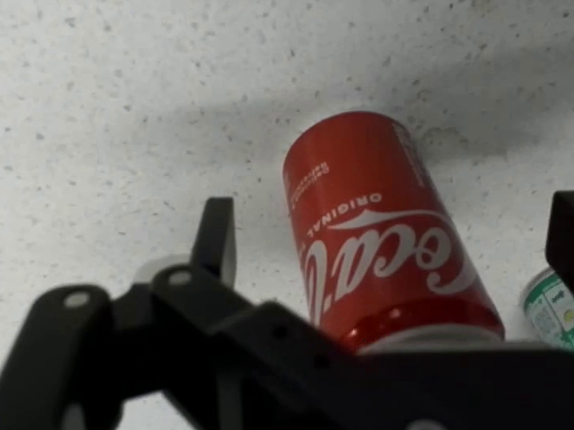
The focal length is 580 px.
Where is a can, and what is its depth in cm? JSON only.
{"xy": [381, 228], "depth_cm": 17.5}
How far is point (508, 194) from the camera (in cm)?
27.7
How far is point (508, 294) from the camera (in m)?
0.328
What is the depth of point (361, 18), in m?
0.209
